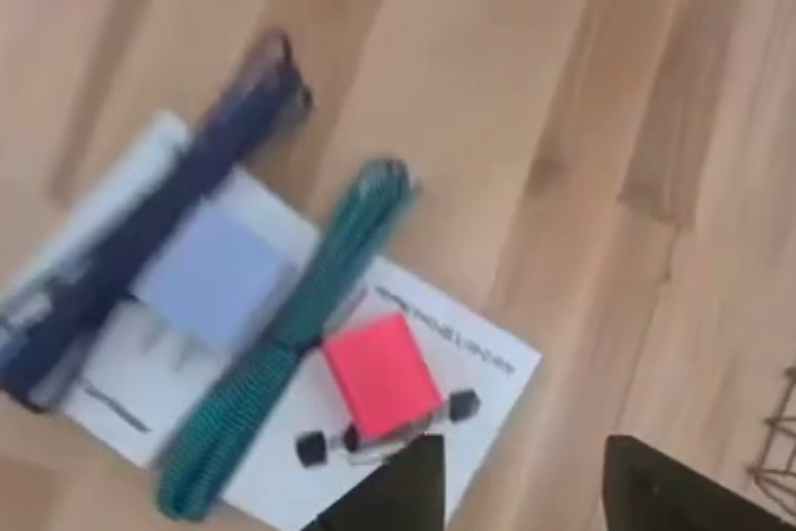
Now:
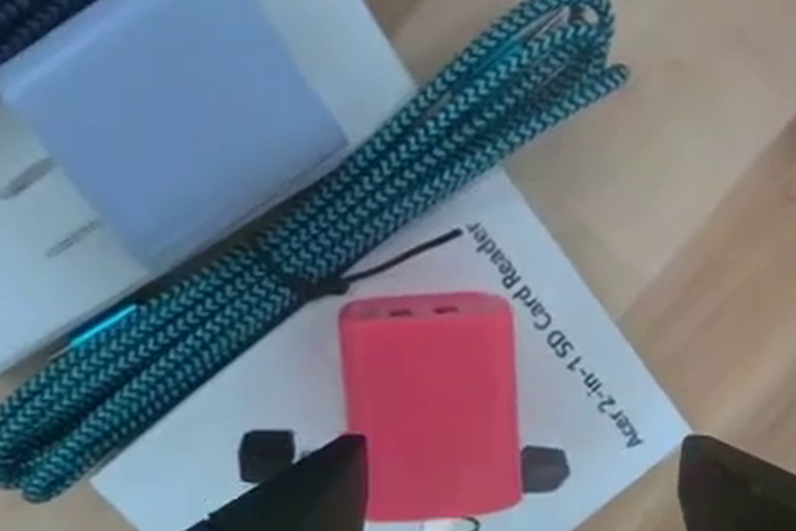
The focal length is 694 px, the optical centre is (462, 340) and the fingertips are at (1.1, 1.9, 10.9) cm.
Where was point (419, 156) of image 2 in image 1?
[334, 262]
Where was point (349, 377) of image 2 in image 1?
[341, 386]
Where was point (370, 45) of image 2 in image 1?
[291, 221]
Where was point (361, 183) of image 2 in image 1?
[312, 286]
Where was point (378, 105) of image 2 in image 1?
[306, 245]
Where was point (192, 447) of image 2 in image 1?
[270, 456]
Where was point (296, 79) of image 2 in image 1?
[265, 245]
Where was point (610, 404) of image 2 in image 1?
[488, 355]
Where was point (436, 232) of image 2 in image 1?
[356, 297]
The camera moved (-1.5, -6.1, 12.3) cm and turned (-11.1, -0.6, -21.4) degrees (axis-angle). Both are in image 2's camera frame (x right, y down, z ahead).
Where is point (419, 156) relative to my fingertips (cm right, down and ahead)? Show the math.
Same point in image 1: (334, 262)
Lens distortion: small
Corrected for the turn = (334, 262) rotated by (11.1, 0.6, 21.4) degrees = (400, 82)
Parallax in y = 82 − 156 = -74 px
Pixels from centre = 82 − 340 = -258 px
Depth = (focal length × move down − pixels from centre × move ahead) / parallax = (694 × (-6.1) − (-258) × 12.3) / (-74) = (-4233.4 − (-3173.4)) / (-74) = -1060 / (-74) = 14.3 cm
Right of the camera = (x − centre x) × depth / focal length = (419 − 462) × 14.3 / 694 = -0.9 cm
Down from the camera = (y − centre y) × depth / focal length = (156 − 340) × 14.3 / 694 = -3.8 cm
From the fingertips = (right, down, depth) − fingertips = (-0.9, -3.8, 14.3) − (1.1, 1.9, 10.9) = (-2.0, -5.7, 3.4) cm
If I closed now, would that point be between the fingertips? no
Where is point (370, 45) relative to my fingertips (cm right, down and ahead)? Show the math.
Same point in image 1: (291, 221)
Lens distortion: small
Corrected for the turn = (291, 221) rotated by (11.1, 0.6, 21.4) degrees = (372, 22)
Parallax in y = 22 − 45 = -23 px
Pixels from centre = 22 − 340 = -318 px
Depth = (focal length × move down − pixels from centre × move ahead) / parallax = (694 × (-6.1) − (-318) × 12.3) / (-23) = (-4233.4 − (-3911.4)) / (-23) = -322 / (-23) = 14.0 cm
Right of the camera = (x − centre x) × depth / focal length = (370 − 462) × 14.0 / 694 = -1.9 cm
Down from the camera = (y − centre y) × depth / focal length = (45 − 340) × 14.0 / 694 = -6.0 cm
From the fingertips = (right, down, depth) − fingertips = (-1.9, -6.0, 14.0) − (1.1, 1.9, 10.9) = (-3.0, -7.9, 3.1) cm
If I closed now, would that point be between the fingertips? no
